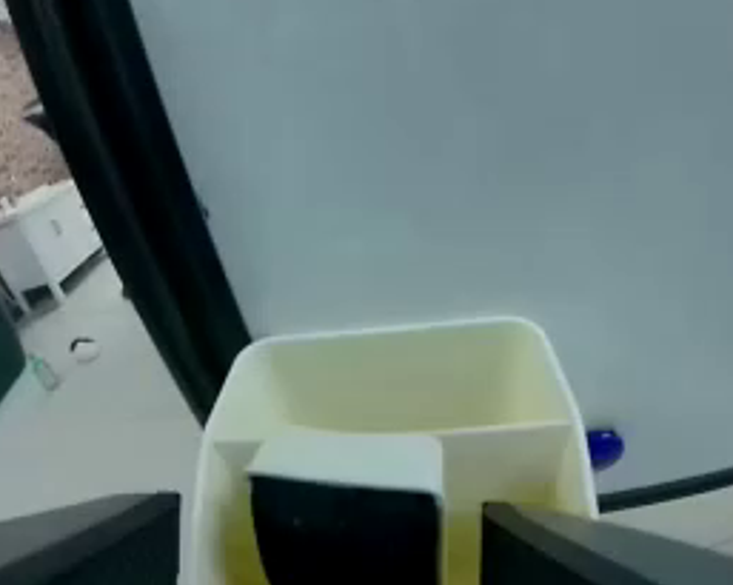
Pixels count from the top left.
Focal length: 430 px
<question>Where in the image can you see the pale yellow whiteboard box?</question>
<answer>(392, 395)</answer>
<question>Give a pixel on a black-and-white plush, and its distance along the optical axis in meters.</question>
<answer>black-and-white plush not found</answer>
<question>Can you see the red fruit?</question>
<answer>no</answer>
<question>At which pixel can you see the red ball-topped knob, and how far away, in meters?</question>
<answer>red ball-topped knob not found</answer>
